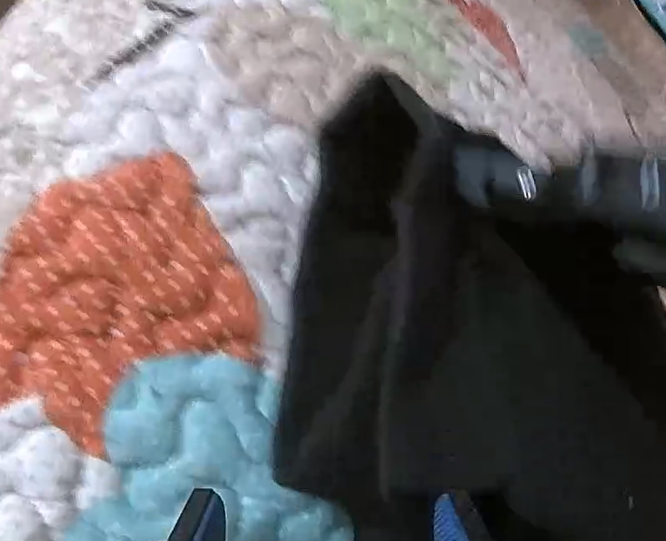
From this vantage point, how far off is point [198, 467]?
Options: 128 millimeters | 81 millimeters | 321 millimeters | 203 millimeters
128 millimeters
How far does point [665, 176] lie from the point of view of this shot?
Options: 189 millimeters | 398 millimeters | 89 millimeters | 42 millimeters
89 millimeters
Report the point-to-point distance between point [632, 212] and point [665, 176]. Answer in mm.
12 millimeters.
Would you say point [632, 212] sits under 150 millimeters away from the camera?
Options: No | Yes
Yes
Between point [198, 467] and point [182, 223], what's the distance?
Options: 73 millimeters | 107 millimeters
73 millimeters
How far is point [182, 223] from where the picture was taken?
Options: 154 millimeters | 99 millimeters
154 millimeters
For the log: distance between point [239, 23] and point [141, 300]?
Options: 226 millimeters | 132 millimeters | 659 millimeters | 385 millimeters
132 millimeters
